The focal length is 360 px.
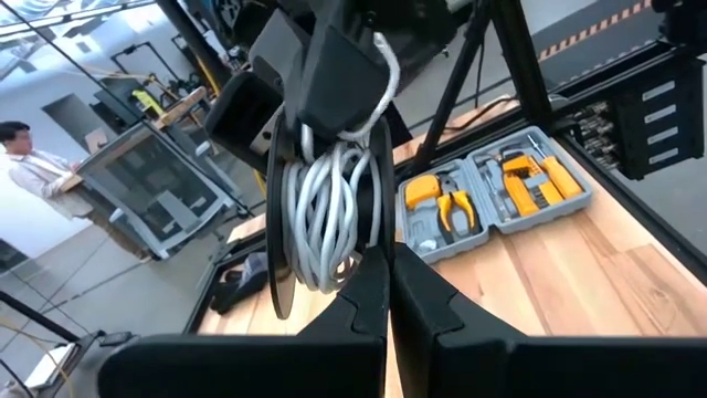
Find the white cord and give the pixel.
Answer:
[330,210]

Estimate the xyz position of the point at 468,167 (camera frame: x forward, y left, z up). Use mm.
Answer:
(604, -190, 59)

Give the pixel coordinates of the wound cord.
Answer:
[344, 265]

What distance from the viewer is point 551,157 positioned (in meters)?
0.52

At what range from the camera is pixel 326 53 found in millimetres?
108

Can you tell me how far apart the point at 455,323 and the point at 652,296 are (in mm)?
388

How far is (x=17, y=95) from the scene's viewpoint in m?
3.84

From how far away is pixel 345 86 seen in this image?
0.11 meters

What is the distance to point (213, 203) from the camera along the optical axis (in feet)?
7.46

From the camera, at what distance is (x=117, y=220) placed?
2.16 meters

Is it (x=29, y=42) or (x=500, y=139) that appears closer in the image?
(x=500, y=139)

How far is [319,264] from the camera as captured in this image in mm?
110

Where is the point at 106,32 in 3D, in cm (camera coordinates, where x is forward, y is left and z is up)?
(416.4, 293.9, 199.8)

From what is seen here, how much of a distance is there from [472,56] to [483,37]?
0.03 m

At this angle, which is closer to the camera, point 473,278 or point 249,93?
point 249,93

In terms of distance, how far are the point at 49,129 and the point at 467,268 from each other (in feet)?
16.48

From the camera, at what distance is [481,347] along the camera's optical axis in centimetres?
4.3

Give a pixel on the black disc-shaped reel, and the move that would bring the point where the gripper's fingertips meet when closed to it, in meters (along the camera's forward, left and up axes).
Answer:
(276, 221), offset (-0.002, 0.034, 0.013)

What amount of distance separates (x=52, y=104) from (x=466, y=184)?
5.00m

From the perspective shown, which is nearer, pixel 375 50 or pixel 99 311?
pixel 375 50
